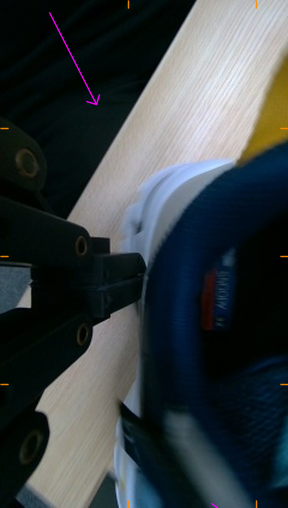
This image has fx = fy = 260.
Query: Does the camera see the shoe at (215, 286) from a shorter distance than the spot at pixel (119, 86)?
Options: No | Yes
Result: Yes
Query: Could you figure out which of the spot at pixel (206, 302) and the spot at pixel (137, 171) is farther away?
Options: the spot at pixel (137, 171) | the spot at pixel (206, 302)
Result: the spot at pixel (137, 171)
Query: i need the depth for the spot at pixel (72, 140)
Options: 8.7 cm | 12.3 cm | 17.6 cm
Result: 17.6 cm
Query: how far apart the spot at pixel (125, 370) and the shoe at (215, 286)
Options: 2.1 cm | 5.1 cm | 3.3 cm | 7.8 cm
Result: 7.8 cm
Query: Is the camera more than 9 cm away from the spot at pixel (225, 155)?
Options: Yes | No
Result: Yes
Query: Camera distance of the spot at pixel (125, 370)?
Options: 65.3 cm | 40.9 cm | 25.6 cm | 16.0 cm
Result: 16.0 cm
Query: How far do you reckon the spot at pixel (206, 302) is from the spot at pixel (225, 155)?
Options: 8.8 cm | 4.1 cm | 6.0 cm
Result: 8.8 cm
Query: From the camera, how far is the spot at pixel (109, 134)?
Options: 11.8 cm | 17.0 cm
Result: 17.0 cm
